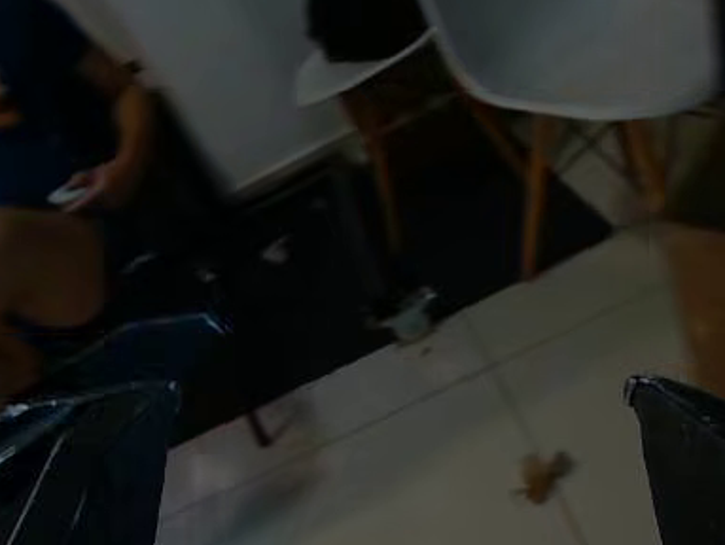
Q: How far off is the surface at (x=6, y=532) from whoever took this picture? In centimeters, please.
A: 7.2 cm from the camera.
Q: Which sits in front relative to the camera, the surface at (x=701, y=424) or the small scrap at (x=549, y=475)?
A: The nearer one is the surface at (x=701, y=424).
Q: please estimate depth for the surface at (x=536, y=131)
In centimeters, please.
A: That's 126.3 cm.
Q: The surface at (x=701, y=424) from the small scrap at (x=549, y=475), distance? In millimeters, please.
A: I'd say 1023 mm.
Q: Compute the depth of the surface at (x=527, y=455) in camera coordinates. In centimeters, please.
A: 110.0 cm from the camera.
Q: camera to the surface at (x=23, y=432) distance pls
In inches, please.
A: Its depth is about 5.6 in.
